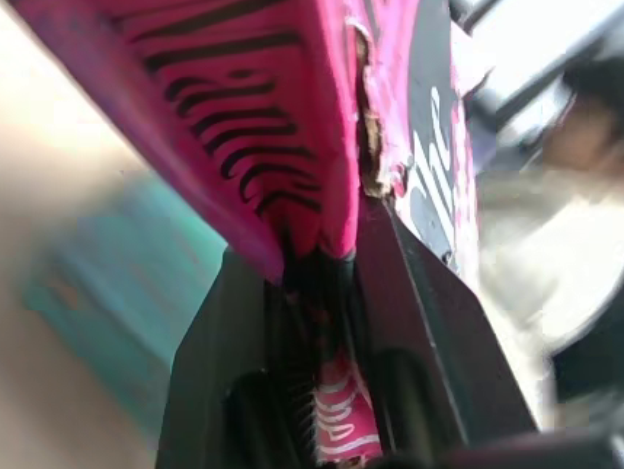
How far is the point at (67, 322) from me, looking through this camera (cm)? -> 21.7
Could you estimate how far the point at (275, 225) is from the camera (cm)? -> 6.8
what is distance of the point at (410, 277) to the camera
In cm, please. -> 7.0
Does the camera see the point at (70, 264) from a shorter distance than the point at (176, 385)? Yes or no? -> no
